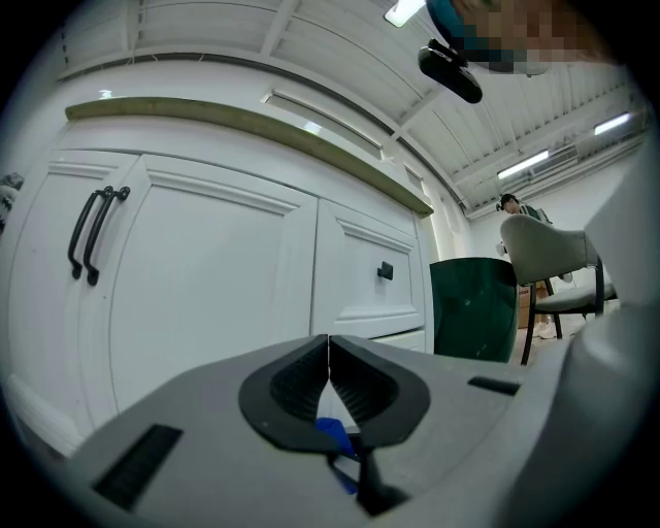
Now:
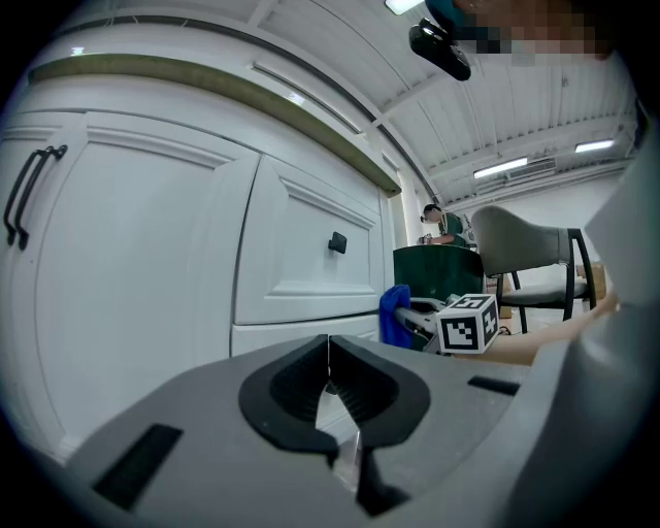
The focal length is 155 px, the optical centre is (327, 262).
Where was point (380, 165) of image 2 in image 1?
[413, 191]
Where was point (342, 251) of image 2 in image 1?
[390, 277]
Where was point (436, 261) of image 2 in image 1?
[469, 273]
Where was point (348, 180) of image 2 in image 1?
[387, 211]
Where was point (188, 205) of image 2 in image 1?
[267, 249]
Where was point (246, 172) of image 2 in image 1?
[310, 217]
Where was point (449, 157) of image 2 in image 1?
[470, 160]
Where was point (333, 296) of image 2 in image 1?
[384, 318]
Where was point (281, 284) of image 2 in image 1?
[345, 310]
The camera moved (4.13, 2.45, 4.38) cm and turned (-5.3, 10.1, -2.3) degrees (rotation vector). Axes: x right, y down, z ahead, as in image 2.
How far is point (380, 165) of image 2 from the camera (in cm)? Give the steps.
Same point in image 1: (413, 191)
Lens distortion: too large to triangulate
Depth ≈ 33.2 cm
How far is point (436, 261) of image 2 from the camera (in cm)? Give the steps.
Same point in image 1: (469, 273)
Lens distortion: too large to triangulate
Depth ≈ 66.2 cm
